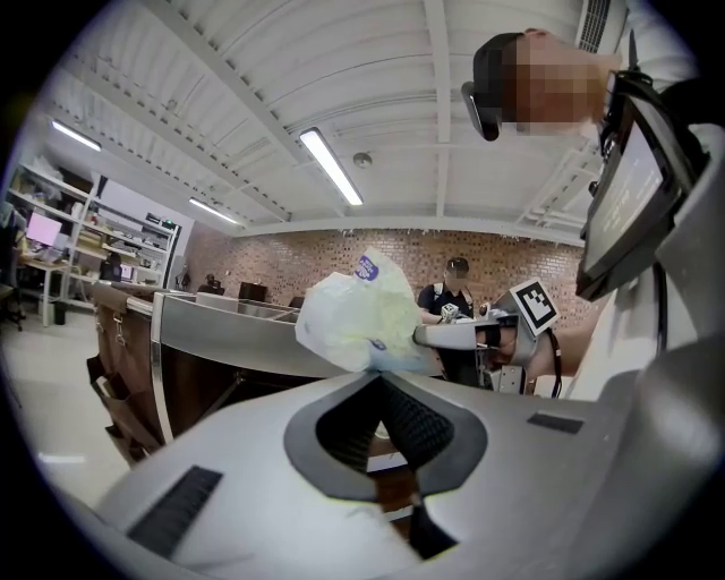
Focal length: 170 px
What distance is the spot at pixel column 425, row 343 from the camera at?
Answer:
19.7 centimetres.
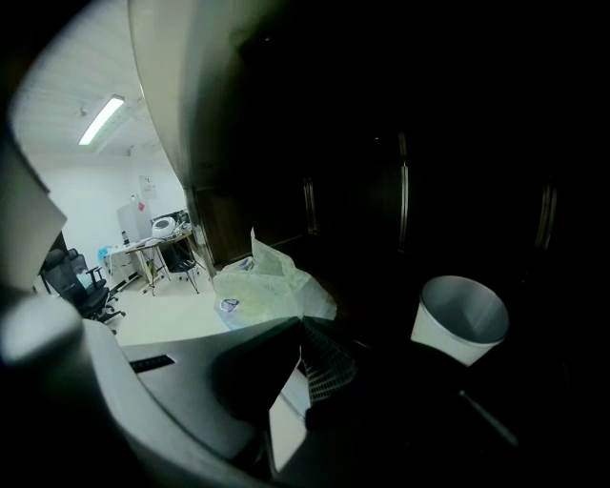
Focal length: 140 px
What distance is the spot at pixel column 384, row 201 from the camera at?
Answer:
33.7 centimetres.
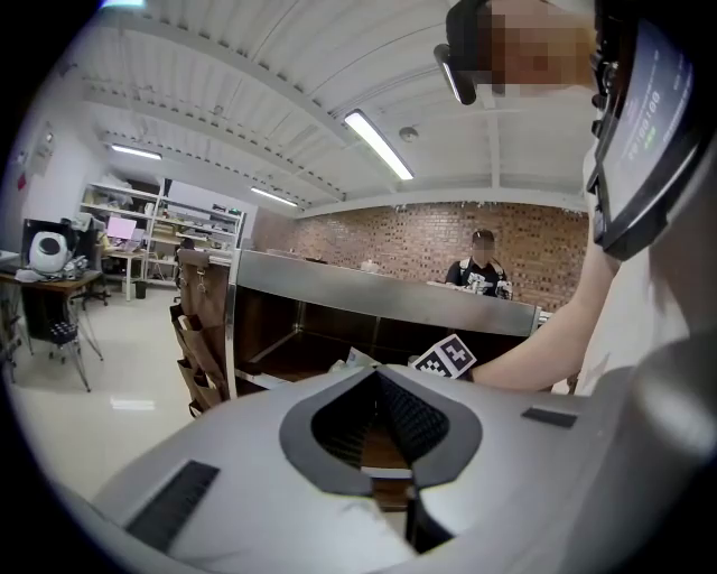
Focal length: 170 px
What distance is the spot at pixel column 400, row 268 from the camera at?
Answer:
249.5 centimetres.
